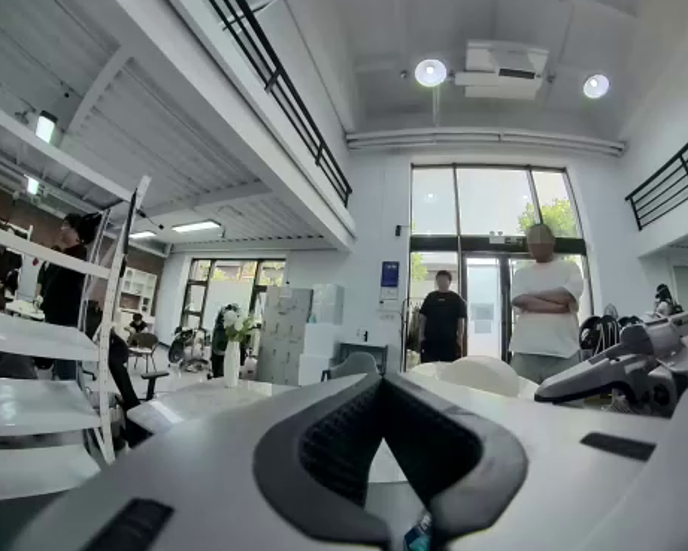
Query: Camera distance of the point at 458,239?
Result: 3.757 meters
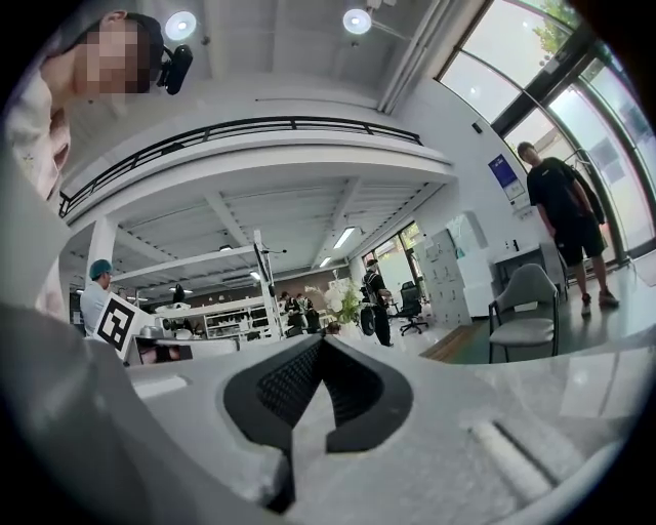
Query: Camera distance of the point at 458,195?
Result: 2.181 meters
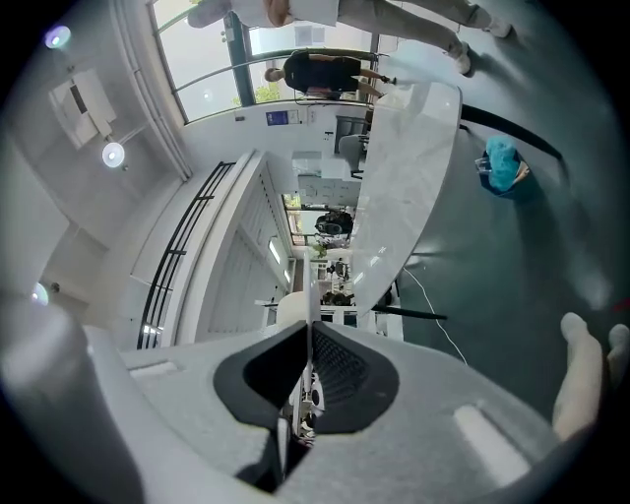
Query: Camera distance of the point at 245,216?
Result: 3.088 meters
